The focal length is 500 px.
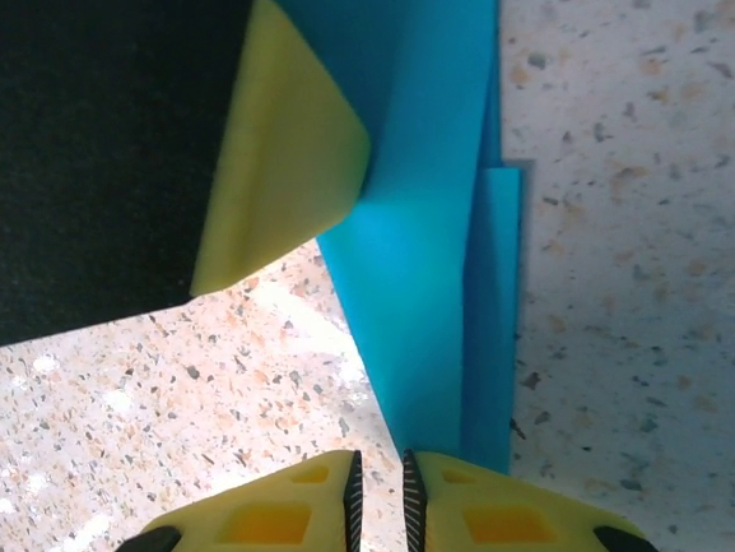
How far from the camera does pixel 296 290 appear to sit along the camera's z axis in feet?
0.347

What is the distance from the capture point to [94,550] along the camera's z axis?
0.522ft

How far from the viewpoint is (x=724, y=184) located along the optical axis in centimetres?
7.1

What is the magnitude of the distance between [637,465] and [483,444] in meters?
0.026

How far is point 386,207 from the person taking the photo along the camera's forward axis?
0.300ft

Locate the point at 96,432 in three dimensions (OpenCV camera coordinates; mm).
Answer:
(-80, 46, 146)

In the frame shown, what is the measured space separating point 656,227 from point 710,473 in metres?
0.041

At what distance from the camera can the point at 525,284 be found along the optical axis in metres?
0.085

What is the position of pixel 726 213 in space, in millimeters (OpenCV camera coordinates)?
(52, -9, 71)

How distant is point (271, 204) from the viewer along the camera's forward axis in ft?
0.209

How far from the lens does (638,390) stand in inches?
3.18

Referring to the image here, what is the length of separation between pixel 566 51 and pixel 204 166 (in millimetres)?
57

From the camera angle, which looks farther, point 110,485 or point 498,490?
point 110,485

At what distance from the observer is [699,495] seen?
3.14 inches

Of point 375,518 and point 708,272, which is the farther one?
point 375,518

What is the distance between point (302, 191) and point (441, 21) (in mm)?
39

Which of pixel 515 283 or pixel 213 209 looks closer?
pixel 213 209
